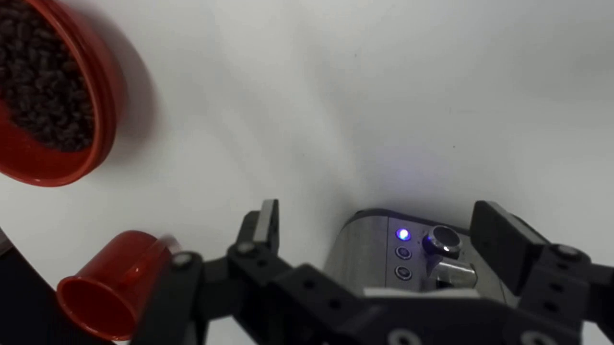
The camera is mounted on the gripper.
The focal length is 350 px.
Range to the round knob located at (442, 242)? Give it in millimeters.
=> Looks like 235 millimeters.
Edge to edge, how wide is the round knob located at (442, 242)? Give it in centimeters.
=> Close to 2.4 centimeters.
